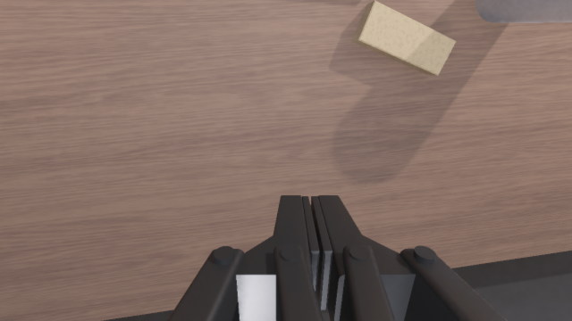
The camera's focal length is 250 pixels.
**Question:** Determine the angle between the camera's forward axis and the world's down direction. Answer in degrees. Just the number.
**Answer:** 22

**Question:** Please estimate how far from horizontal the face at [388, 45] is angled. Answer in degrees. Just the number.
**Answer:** 0

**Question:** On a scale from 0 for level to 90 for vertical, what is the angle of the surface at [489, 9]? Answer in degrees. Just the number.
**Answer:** 83

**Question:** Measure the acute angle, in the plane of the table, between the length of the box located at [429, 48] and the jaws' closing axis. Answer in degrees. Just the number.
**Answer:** 19

